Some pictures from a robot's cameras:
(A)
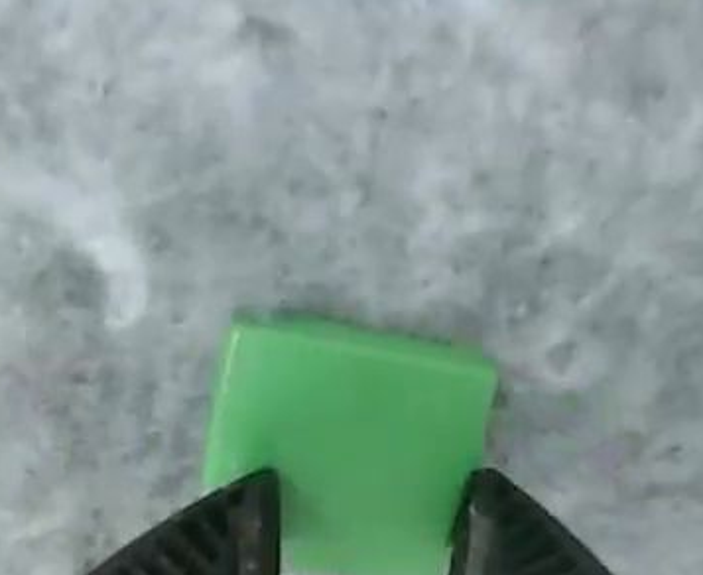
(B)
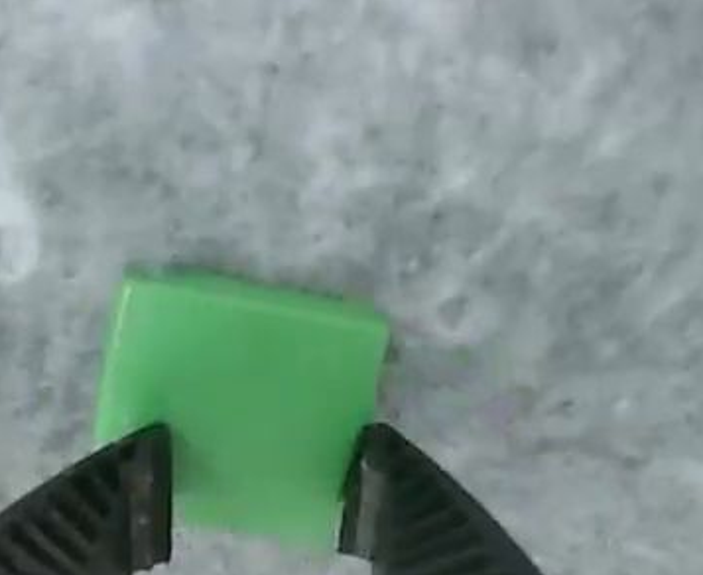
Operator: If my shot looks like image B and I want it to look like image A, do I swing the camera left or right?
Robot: left
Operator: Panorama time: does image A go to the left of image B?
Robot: yes
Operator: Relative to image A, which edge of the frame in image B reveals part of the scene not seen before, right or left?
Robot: right
